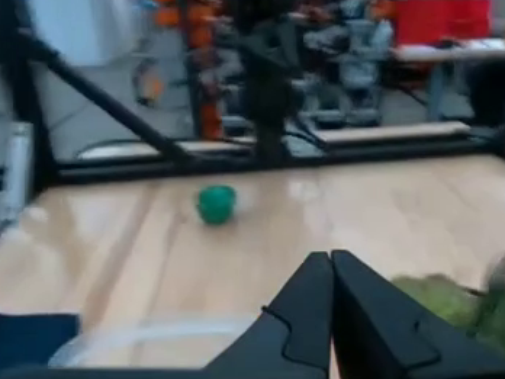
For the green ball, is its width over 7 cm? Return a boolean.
false

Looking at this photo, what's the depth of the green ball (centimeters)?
57.1 cm

